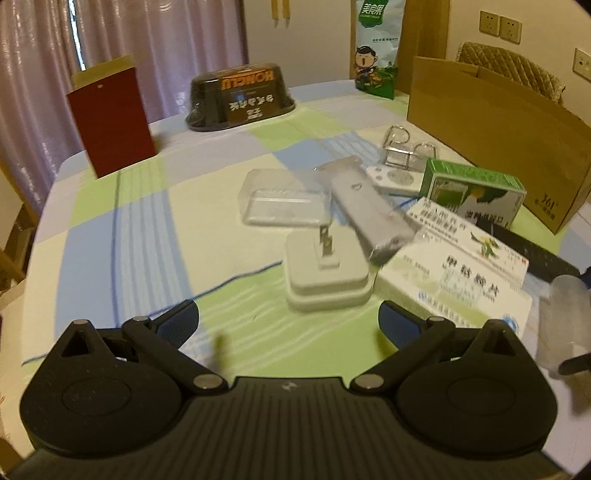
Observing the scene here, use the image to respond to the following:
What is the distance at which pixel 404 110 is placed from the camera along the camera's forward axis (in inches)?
19.37

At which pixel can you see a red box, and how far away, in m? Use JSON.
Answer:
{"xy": [115, 122], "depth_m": 0.309}

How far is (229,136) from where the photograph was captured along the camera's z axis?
40.5 cm

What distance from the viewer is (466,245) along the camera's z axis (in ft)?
0.639

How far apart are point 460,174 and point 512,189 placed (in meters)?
0.063

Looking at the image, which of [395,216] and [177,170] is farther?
[177,170]

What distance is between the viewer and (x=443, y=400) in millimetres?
46

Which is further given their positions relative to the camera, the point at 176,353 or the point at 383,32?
the point at 383,32

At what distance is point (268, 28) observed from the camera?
2.992ft

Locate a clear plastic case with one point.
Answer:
(284, 201)

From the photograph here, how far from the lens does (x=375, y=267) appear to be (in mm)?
212

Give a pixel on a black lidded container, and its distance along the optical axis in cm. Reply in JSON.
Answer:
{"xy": [240, 98], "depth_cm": 41.5}

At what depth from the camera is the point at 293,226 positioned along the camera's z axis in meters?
0.257

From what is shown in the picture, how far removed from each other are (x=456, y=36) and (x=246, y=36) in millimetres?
970

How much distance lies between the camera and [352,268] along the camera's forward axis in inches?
7.29

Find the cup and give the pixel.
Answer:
(563, 318)

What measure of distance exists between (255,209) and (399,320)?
0.195 metres

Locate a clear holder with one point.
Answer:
[406,148]

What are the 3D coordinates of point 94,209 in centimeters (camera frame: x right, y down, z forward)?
(-25.3, -3.3, 29.0)

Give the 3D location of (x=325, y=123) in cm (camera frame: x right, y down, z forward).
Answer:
(6.0, -18.5, 42.9)

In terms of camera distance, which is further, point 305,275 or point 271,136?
point 271,136

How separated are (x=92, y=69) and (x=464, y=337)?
1.610ft

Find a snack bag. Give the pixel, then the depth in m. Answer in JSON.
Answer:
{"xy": [377, 48], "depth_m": 0.473}
